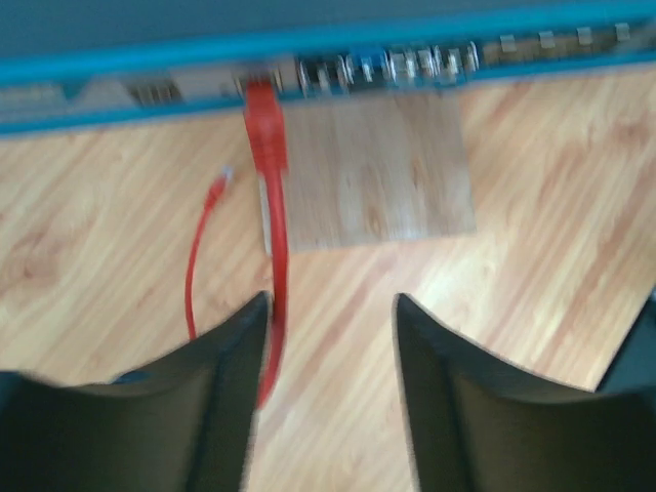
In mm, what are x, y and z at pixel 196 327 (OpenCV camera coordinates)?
(-139, 79, 401)

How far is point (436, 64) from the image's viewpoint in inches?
5.25

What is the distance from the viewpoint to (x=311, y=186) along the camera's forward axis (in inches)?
16.28

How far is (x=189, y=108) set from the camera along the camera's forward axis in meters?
0.152

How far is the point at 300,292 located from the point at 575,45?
1.046 ft

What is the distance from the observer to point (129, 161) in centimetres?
41.3

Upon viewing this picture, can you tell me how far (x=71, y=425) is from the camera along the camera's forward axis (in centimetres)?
4.0

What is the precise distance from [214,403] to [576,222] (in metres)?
0.476

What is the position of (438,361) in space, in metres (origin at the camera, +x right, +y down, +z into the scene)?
(0.023, 0.025, 0.087)

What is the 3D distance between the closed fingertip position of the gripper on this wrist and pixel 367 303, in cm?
27.3

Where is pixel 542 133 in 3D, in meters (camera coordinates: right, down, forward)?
(0.238, -0.132, 0.454)

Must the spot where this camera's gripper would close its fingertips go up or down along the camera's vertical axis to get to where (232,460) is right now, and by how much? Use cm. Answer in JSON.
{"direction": "down", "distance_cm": 2.8}

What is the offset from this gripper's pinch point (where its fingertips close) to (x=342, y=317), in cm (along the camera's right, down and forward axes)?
(0.9, 5.0, 26.4)

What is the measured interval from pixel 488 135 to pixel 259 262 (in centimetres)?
29.0

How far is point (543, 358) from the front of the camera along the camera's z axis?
0.426 m

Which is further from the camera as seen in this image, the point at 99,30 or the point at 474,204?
the point at 474,204

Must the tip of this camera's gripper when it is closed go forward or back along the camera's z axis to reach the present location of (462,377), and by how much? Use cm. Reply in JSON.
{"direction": "back", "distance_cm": 7.2}

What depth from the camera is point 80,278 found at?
396 millimetres

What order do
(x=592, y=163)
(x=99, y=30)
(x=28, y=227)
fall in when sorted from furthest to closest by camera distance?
(x=592, y=163) > (x=28, y=227) > (x=99, y=30)

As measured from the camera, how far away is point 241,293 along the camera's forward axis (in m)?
0.408

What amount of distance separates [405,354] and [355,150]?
0.330 m

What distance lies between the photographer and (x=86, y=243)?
0.400 m

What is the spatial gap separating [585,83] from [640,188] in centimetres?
13.7

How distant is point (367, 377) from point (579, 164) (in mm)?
340

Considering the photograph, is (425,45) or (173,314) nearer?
(425,45)

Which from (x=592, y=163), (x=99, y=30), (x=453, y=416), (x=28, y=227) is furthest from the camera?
(x=592, y=163)
